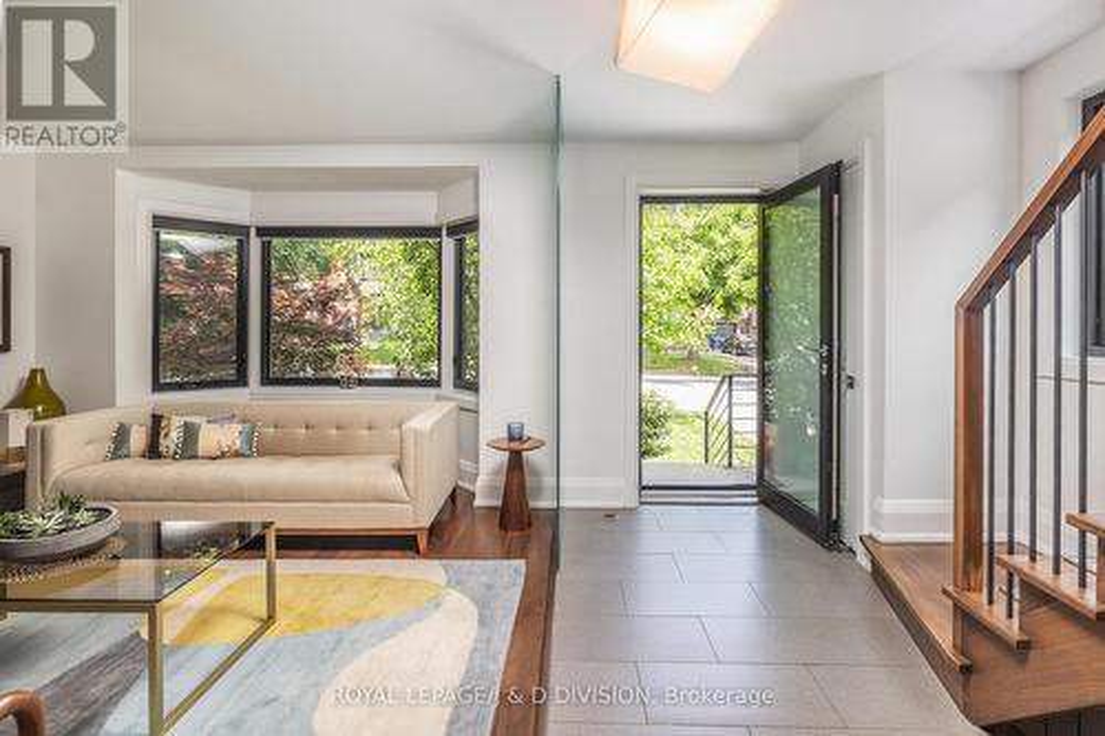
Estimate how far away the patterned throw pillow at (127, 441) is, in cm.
410.5
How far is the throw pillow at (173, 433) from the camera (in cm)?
412.9
